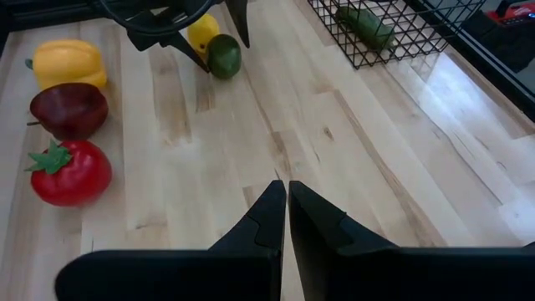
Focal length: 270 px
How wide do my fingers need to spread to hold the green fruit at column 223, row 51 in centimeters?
roughly 4.7 cm
